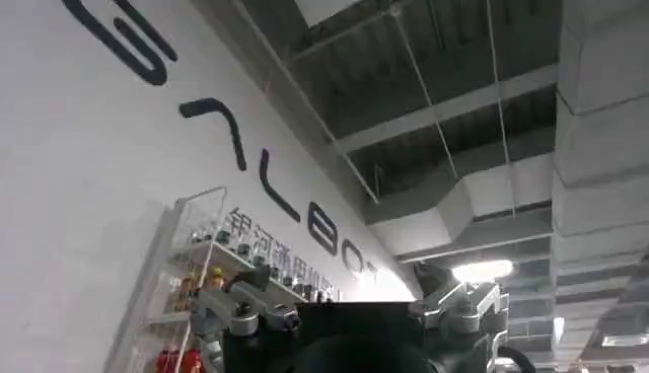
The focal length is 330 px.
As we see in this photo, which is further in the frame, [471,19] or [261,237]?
[471,19]

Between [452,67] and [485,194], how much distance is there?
117.4 cm

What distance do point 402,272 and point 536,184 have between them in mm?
1416

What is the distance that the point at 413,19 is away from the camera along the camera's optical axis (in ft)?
7.414

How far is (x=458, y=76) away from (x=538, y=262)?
7.362 feet

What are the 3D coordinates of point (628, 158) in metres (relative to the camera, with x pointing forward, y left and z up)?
(2.136, -2.053, 0.178)

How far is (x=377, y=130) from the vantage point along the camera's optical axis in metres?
2.524

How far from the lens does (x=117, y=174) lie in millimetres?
1092

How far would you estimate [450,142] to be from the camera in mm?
2874

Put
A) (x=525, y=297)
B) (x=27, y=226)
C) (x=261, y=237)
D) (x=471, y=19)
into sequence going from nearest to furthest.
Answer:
1. (x=27, y=226)
2. (x=261, y=237)
3. (x=471, y=19)
4. (x=525, y=297)

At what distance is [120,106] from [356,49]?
1.778 metres

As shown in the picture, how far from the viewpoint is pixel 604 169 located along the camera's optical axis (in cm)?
222.4

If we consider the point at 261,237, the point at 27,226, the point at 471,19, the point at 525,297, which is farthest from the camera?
the point at 525,297

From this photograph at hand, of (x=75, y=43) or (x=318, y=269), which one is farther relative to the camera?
(x=318, y=269)

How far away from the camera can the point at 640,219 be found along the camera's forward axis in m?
2.524

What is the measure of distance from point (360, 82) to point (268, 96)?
0.909 m

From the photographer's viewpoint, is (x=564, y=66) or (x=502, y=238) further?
(x=502, y=238)

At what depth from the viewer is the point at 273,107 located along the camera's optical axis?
6.915 ft

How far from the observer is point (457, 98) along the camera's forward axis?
2268 millimetres

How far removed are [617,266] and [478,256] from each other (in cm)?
115.5

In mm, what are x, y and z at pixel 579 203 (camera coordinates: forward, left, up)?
(2482, -2019, -132)

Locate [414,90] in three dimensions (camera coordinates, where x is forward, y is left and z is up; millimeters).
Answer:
(2474, -749, 717)

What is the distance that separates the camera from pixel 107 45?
1.208 m
